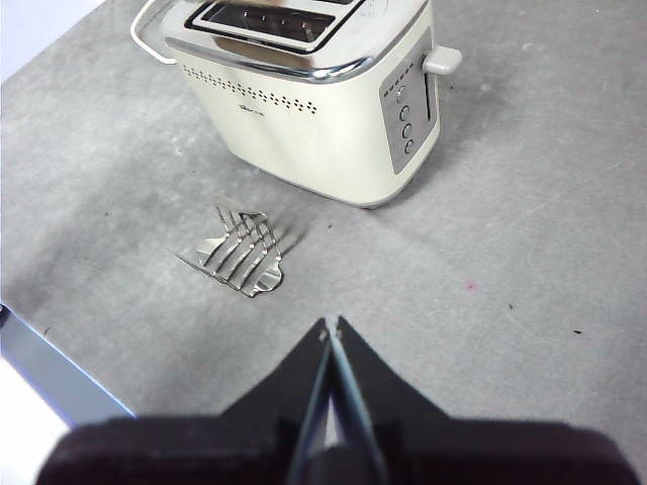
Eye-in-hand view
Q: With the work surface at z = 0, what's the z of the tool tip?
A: I'd estimate 26.8 centimetres.
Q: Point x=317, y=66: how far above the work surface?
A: Its height is 18.0 centimetres.
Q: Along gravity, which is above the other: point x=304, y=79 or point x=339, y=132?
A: It's point x=304, y=79.
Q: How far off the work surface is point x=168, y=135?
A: It's 0.0 centimetres up.
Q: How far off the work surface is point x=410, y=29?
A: Its height is 17.0 centimetres.
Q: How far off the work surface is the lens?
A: It's 38.4 centimetres up.
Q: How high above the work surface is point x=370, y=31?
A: It's 18.1 centimetres up.
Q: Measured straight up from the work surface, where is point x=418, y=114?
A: It's 8.5 centimetres up.
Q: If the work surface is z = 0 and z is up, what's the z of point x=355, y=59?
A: It's 17.9 centimetres up.
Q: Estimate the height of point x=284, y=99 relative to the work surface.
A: It's 14.9 centimetres up.
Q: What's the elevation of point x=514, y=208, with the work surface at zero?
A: It's 0.0 centimetres up.
